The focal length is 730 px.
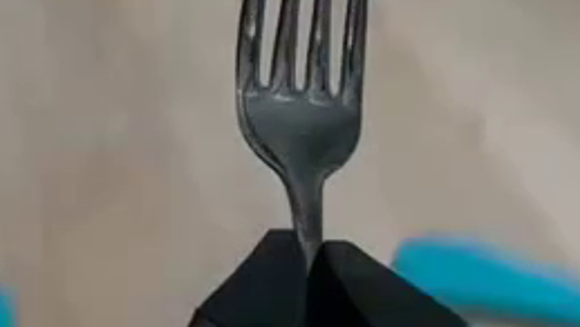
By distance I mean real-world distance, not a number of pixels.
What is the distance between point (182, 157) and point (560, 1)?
0.169 metres

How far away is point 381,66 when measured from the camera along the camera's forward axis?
10.37 inches

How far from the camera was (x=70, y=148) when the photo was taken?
22.7 centimetres

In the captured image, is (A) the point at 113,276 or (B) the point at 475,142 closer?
(A) the point at 113,276

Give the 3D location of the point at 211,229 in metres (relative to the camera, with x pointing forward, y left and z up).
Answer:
(0.214, 0.023, -0.019)

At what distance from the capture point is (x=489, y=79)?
0.264 m

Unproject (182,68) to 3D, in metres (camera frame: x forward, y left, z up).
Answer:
(0.254, 0.038, 0.034)

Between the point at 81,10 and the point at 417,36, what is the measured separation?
127 mm

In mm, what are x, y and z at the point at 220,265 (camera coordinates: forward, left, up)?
(207, 20, -29)

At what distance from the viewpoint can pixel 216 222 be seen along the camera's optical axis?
8.51 inches

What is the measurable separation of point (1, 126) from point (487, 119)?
0.532 feet

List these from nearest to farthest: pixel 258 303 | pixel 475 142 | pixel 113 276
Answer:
1. pixel 258 303
2. pixel 113 276
3. pixel 475 142

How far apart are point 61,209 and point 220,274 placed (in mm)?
52

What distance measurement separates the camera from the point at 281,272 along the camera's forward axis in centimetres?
8.8

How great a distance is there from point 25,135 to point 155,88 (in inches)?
1.81

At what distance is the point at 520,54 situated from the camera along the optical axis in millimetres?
274

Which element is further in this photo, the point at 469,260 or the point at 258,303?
the point at 469,260

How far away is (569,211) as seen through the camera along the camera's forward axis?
0.758 ft

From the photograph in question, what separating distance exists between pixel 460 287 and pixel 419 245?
0.055 feet

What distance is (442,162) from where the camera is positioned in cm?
23.9

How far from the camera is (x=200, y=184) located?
0.734 feet

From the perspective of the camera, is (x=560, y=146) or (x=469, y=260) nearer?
(x=469, y=260)

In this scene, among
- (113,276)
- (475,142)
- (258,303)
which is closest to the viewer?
(258,303)
